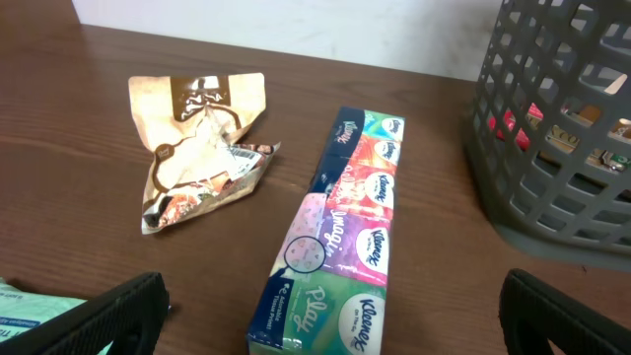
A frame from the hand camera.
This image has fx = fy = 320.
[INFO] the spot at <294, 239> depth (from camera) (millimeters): 217
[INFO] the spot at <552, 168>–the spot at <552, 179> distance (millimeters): 12
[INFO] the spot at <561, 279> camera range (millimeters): 278
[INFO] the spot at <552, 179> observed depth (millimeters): 234
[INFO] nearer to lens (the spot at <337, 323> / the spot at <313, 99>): spot at <337, 323>
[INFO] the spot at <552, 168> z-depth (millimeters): 240
